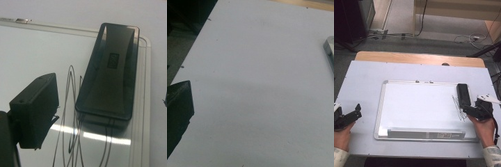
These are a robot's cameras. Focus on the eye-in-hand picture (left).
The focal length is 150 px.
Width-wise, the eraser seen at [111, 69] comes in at 0.050 meters.
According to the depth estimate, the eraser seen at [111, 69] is 0.154 meters from the camera.
